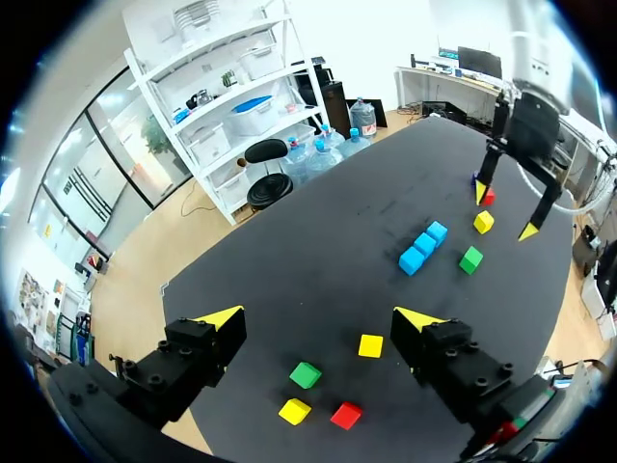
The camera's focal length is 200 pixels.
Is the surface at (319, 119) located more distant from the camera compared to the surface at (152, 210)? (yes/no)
No.
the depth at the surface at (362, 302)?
Roughly 0.31 metres from the viewpoint.
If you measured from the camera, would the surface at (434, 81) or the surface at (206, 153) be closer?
Going with the surface at (206, 153).
